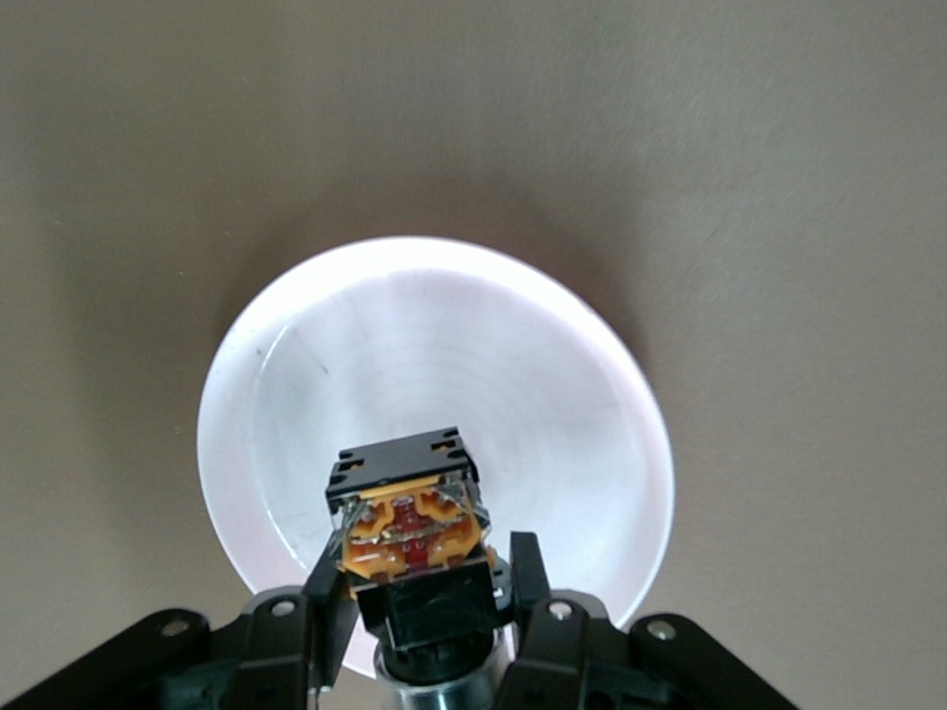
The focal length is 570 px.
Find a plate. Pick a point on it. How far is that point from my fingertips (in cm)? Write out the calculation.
Where the fingertips would meet: pixel (439, 565), depth ≈ 16.4 cm
Plate: pixel (389, 336), depth ≈ 21.9 cm
Forward = object depth - fingertip depth = 21.9 - 16.4 = 5.5 cm
Right of the fingertips ≈ -2.3 cm
Down from the fingertips ≈ -6.8 cm
Total distance = √(forward² + right² + down²) = √(5.5² + (-2.3)² + (-6.8)²) = 9.0 cm
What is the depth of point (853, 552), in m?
0.21
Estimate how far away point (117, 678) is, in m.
0.10
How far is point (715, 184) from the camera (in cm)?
19.0
